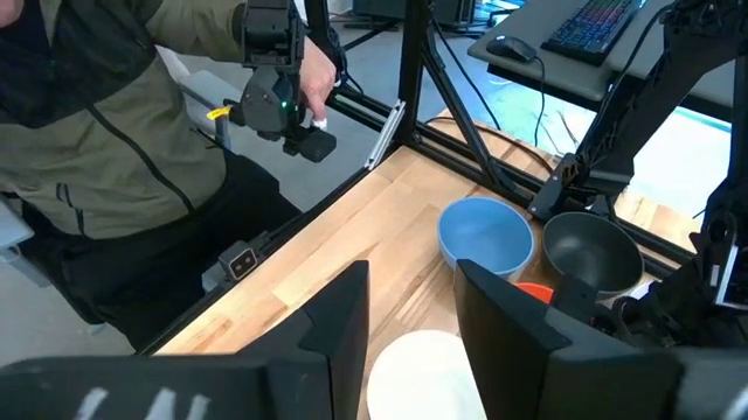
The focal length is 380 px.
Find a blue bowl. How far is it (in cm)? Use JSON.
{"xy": [484, 229], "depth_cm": 64.7}
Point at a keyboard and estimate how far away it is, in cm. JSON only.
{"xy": [586, 36], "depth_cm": 99.6}
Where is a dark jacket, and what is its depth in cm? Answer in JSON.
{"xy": [110, 163], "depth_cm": 73.8}
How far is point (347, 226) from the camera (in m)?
0.68
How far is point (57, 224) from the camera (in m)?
0.81
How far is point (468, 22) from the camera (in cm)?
308.8
